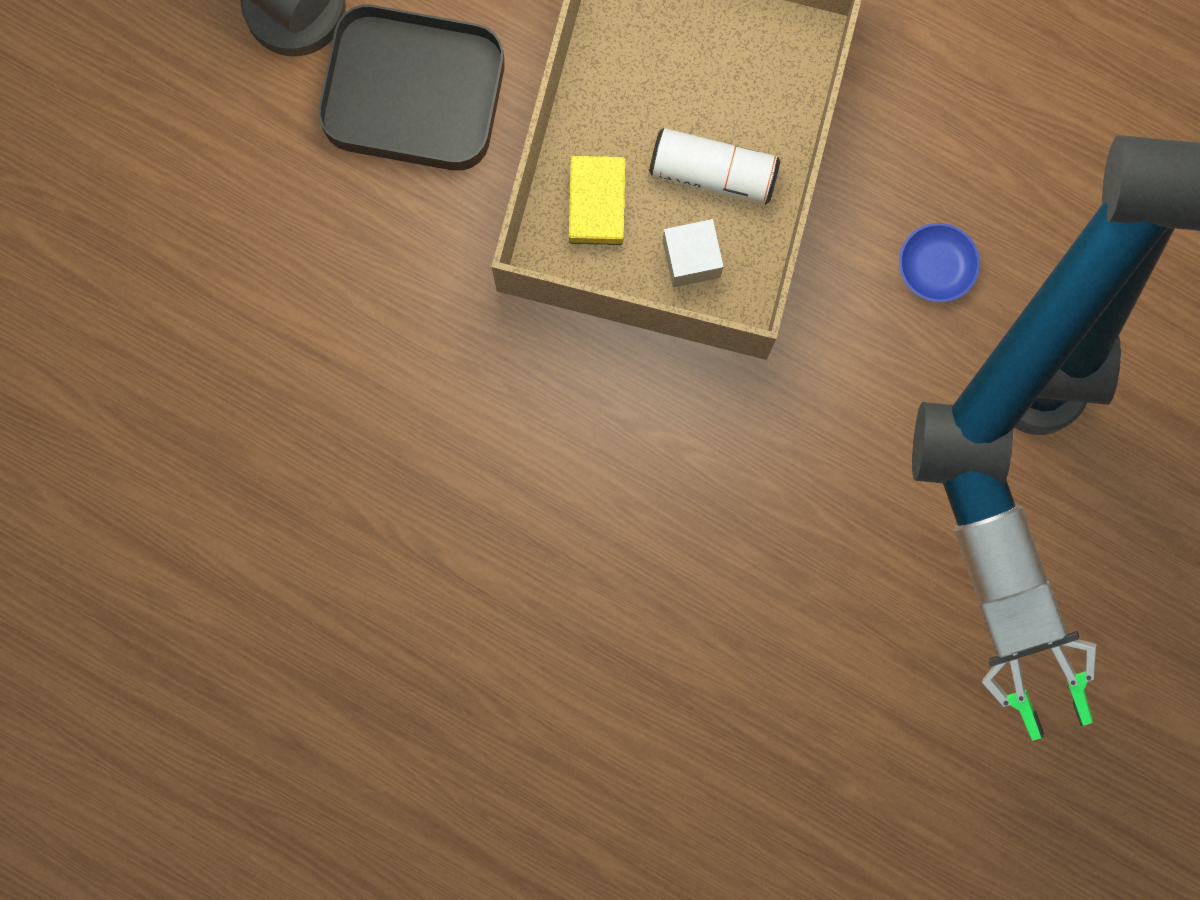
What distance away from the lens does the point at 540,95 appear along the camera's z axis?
2.204 meters

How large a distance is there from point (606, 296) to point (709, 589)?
0.333 metres

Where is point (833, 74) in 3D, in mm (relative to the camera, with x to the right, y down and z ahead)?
(251, -404, 2295)

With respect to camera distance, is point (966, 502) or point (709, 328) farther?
point (709, 328)

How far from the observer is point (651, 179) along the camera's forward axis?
231.2cm

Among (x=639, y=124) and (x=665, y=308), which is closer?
(x=665, y=308)

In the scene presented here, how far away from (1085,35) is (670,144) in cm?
48.2

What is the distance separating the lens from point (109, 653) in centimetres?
224.4

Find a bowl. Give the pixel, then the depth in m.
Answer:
(939,262), 2.299 m

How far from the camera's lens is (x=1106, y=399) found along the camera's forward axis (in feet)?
6.916

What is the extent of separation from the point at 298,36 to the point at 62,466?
1.727ft

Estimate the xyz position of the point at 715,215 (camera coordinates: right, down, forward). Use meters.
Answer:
(0.125, -0.254, 2.307)

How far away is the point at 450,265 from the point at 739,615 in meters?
0.488

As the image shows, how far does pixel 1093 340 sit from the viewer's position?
202.3 centimetres

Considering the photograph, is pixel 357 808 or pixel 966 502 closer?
pixel 966 502

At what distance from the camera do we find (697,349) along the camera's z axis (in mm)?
2290

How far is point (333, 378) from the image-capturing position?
228.5cm

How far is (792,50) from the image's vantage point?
91.82 inches

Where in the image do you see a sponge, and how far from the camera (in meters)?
(597, 200), 2.278 meters
